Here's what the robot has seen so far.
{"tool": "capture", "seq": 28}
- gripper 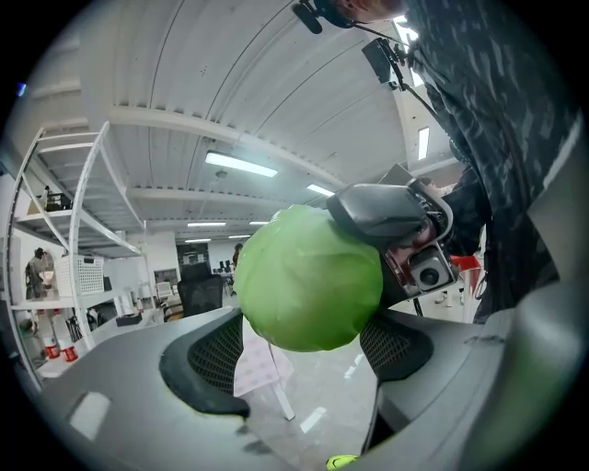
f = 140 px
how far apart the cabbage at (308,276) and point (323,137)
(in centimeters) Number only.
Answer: 262
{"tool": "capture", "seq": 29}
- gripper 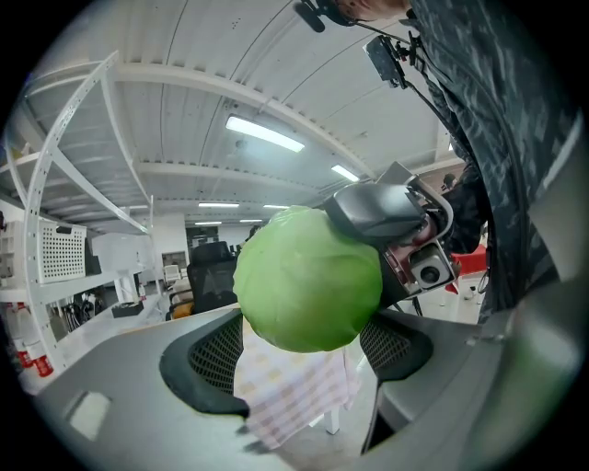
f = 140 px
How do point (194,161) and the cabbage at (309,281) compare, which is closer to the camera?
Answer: cabbage at (309,281)
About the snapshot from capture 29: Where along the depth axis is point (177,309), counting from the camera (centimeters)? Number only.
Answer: 103
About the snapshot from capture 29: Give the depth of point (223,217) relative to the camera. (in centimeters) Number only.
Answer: 485
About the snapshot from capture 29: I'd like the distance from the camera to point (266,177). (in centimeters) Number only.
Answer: 343
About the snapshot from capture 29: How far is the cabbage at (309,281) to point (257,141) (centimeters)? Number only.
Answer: 274
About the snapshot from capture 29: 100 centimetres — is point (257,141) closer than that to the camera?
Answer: no
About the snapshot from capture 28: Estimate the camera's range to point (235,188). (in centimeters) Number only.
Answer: 314
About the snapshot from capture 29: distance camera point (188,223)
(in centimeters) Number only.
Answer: 436
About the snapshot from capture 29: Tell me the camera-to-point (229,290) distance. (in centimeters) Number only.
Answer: 103
